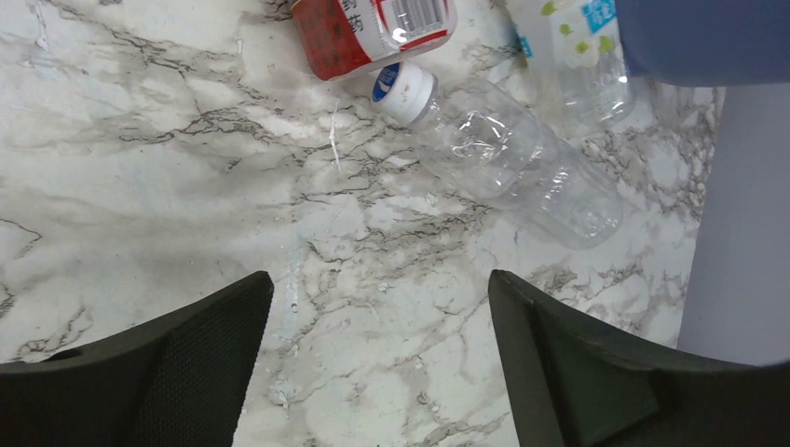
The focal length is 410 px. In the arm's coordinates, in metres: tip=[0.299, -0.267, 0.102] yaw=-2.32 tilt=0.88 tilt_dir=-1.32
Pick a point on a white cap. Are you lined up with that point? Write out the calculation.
White cap: pixel (404, 84)
Going straight down, the gripper lands at: (290, 237)
Error right in the image ≈ 0.047 m
Error up in the image ≈ 0.080 m
Image right, in the arm's axes = (cos(yaw), sin(yaw)) = (cos(-2.32), sin(-2.32)) = (-0.681, -0.732)
Image up, in the arm's axes = (-sin(yaw), cos(yaw)) = (0.732, -0.681)
Move = error right × image right + error up × image up = 0.047 × (-0.681, -0.732) + 0.080 × (0.732, -0.681) = (0.027, -0.089) m
Goal = tip + move = (0.299, -0.267) + (0.027, -0.089) = (0.326, -0.356) m
Length of the move = √(0.027² + (-0.089)²) = 0.093 m
Lined up (within 0.02 m)? 0.093 ≥ 0.02, so no
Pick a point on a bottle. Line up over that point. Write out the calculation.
Bottle: pixel (566, 28)
Going straight down, the gripper lands at: (290, 237)
Error right in the image ≈ 0.168 m
Error up in the image ≈ 0.126 m
Image right, in the arm's axes = (cos(yaw), sin(yaw)) = (cos(-2.32), sin(-2.32)) = (-0.681, -0.732)
Image up, in the arm's axes = (-sin(yaw), cos(yaw)) = (0.732, -0.681)
Move = error right × image right + error up × image up = 0.168 × (-0.681, -0.732) + 0.126 × (0.732, -0.681) = (-0.022, -0.209) m
Goal = tip + move = (0.299, -0.267) + (-0.022, -0.209) = (0.277, -0.476) m
Length of the move = √((-0.022)² + (-0.209)²) = 0.210 m
Lined up already (within 0.02 m)? 0.210 ≥ 0.02, so no
